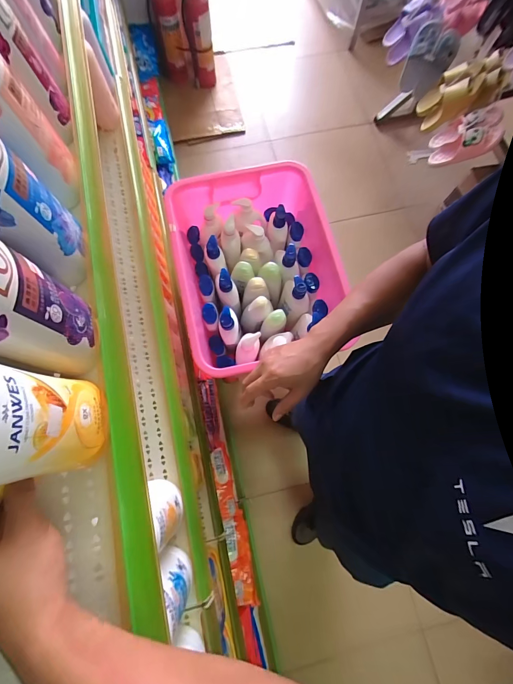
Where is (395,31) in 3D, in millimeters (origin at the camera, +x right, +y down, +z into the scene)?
(542, -1214, 1214)

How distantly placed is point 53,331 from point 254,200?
80.0 centimetres

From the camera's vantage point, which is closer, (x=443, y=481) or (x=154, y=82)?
(x=443, y=481)

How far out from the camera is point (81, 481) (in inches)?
12.37

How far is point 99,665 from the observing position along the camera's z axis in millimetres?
207

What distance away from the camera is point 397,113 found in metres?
1.64

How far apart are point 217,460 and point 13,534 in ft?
3.12

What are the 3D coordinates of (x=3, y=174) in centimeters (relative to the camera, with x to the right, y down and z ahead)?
(-19.7, -13.1, 23.9)

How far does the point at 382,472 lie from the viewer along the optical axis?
0.34 metres

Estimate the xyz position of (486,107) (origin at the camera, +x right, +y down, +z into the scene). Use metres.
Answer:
(0.776, -0.796, 1.063)

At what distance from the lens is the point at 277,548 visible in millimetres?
1277

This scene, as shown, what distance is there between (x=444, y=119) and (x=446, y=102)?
0.06 m

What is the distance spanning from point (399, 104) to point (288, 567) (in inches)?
87.49

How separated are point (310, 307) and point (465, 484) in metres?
0.67

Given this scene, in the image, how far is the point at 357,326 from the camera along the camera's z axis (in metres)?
0.47

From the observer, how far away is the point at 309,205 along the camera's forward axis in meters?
0.95

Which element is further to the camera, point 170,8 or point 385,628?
point 170,8

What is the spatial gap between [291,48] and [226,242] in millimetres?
1750

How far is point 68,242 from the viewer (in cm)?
32.1

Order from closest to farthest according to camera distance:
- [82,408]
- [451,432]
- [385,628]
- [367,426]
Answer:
1. [451,432]
2. [82,408]
3. [367,426]
4. [385,628]

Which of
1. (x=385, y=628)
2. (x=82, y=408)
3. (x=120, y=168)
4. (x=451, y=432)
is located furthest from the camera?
(x=385, y=628)

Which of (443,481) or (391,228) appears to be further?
(391,228)

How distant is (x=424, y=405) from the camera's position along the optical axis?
0.890 feet
